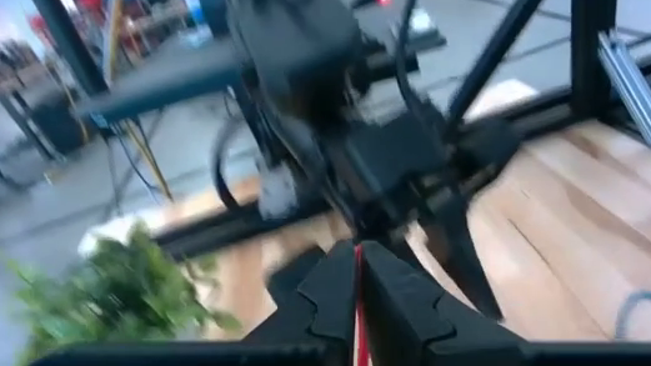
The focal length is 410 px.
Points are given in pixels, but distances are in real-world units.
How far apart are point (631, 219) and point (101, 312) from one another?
0.453m

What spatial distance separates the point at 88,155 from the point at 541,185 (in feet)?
13.102

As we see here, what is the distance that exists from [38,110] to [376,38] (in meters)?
3.527

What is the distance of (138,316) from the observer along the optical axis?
0.302 metres

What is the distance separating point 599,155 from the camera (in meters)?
0.451

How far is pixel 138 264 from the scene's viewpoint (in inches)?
13.13

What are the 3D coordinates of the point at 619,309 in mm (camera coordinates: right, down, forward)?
(222, 96, 305)

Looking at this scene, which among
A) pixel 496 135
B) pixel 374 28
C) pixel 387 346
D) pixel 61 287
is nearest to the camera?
pixel 387 346

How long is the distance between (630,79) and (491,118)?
153 millimetres

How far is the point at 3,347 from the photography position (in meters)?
1.802

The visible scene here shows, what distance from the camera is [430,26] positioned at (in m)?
0.770

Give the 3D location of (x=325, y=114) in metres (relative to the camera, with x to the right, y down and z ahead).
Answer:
(0.000, -0.043, 0.256)

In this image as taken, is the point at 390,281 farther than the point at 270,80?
No

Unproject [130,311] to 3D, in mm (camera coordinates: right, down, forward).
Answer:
(-149, 98, 304)

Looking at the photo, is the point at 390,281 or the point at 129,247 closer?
the point at 390,281

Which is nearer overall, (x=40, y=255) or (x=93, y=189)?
(x=40, y=255)

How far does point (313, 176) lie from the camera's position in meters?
0.278

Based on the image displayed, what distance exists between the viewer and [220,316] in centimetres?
35.6

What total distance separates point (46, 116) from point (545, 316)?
3.975 m

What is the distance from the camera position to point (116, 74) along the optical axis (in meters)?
0.949

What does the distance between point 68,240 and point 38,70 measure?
1.859 m

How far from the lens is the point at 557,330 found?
1.003 feet

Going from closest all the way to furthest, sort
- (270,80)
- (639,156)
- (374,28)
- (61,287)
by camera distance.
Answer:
1. (270,80)
2. (61,287)
3. (639,156)
4. (374,28)
